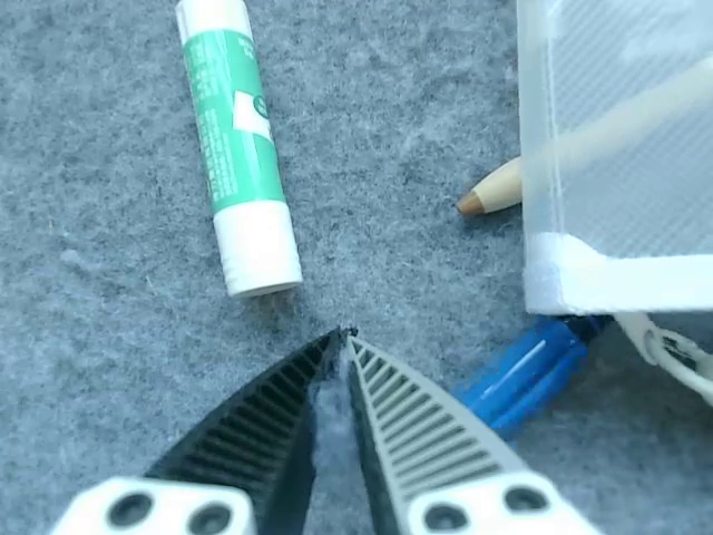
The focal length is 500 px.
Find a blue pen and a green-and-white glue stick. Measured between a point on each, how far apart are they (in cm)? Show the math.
Blue pen: pixel (525, 375), depth ≈ 12.4 cm
Green-and-white glue stick: pixel (241, 145), depth ≈ 13.0 cm
Gap in the image plane ≈ 9.2 cm
Depth gap = 13.0 - 12.4 = 0.6 cm
Straight-line distance = √(gap in the image plane² + depth gap²) = √(9.2² + 0.6²) = 9.2 cm
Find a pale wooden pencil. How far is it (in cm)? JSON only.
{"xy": [490, 192], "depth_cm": 13.0}
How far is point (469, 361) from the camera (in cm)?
13.4
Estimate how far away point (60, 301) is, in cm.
15.2
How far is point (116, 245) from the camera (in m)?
0.151
